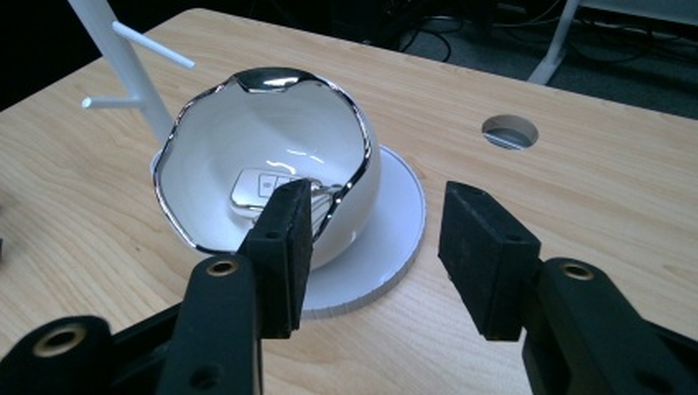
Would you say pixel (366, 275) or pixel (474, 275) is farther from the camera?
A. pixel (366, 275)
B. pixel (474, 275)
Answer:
A.
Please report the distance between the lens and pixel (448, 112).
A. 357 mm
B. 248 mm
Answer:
A.
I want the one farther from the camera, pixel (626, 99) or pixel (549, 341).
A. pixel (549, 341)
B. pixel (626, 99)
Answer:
B.
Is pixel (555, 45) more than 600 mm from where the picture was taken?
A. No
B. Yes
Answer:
B.
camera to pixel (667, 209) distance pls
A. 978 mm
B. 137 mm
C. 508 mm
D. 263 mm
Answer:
D.
